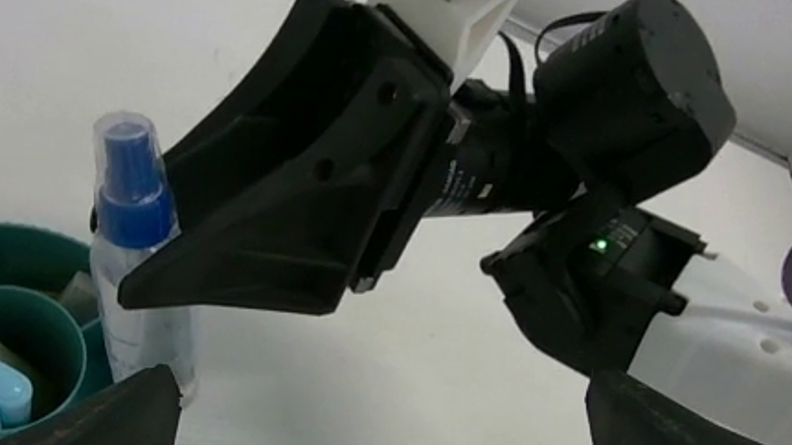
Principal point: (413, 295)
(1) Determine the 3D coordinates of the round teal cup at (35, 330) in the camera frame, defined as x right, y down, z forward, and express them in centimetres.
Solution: (-16.7, 1.6, 31.7)
